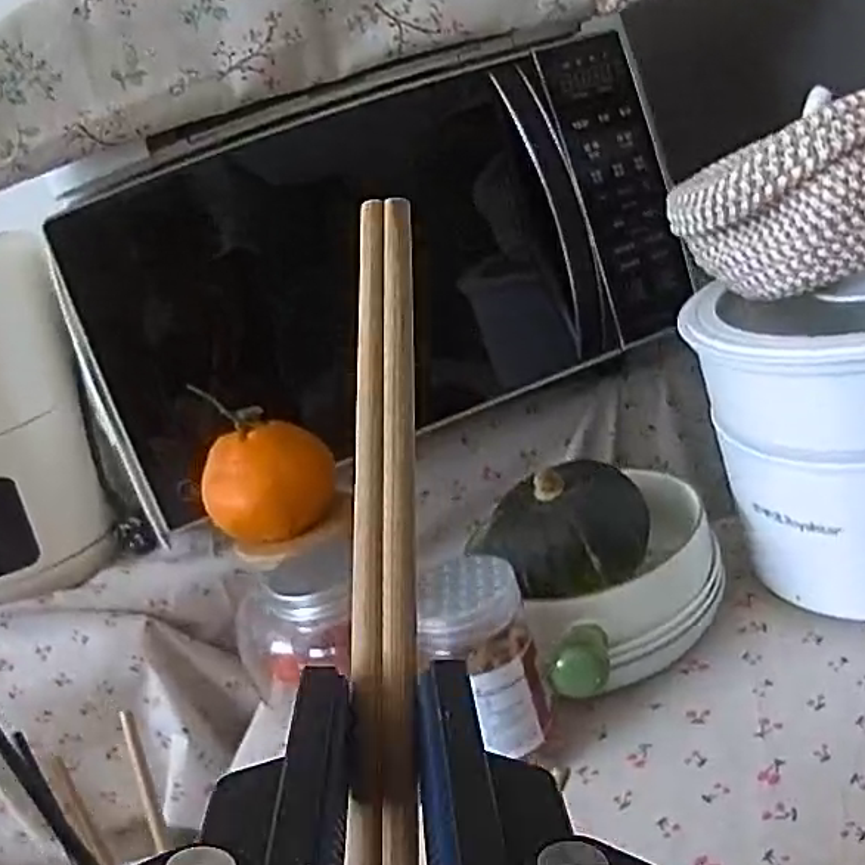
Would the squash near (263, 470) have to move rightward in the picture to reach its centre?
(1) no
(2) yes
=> 2
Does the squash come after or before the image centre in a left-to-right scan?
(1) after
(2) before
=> 2
